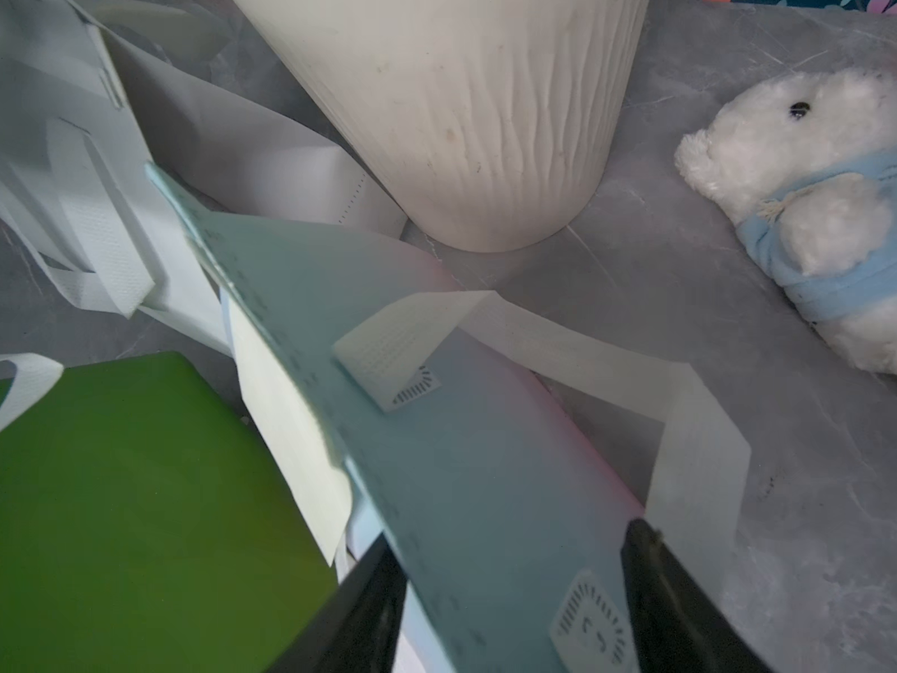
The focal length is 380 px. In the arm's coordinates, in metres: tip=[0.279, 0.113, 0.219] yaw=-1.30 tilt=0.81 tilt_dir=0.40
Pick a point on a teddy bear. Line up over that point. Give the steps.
Teddy bear: pixel (866, 232)
Spot straight below the gripper: (540, 495)
Offset right in the picture ≈ 0.170 m
Offset up in the picture ≈ 0.122 m
Picture right, in the arm's axes = (cos(yaw), sin(yaw)) = (cos(-1.30), sin(-1.30)) = (0.267, -0.964)
Picture up, in the arm's axes = (-sin(yaw), cos(yaw)) = (0.964, 0.267)
Move = offset right · picture right + offset up · picture up = 0.170 · (0.267, -0.964) + 0.122 · (0.964, 0.267) = (0.163, -0.131) m
Target = tip + move = (0.279, 0.113) + (0.163, -0.131) = (0.442, -0.018) m
Length of the move = √(0.163² + (-0.131)²) = 0.209 m
Lined up to begin with (within 0.02 m)? 0.209 ≥ 0.02, so no
